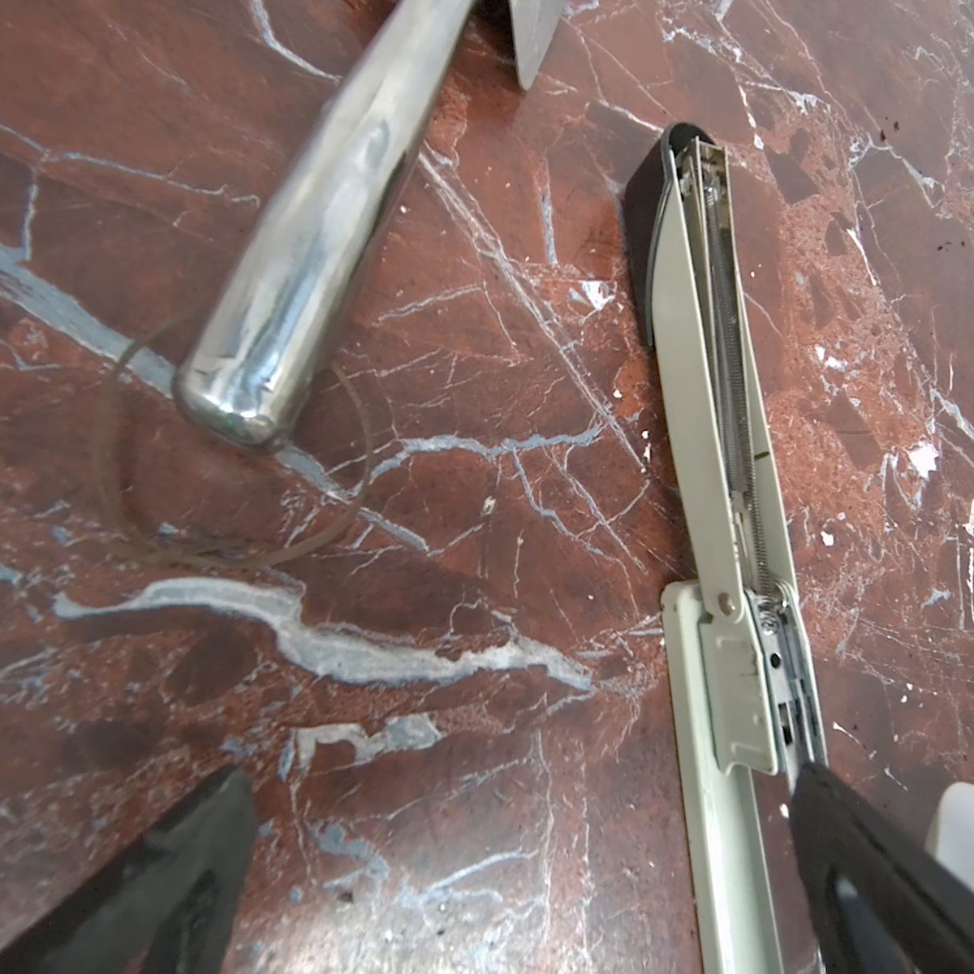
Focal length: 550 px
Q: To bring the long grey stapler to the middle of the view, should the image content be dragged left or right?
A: left
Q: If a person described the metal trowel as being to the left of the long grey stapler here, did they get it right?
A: yes
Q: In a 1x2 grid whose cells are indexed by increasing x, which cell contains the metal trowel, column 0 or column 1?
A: column 0
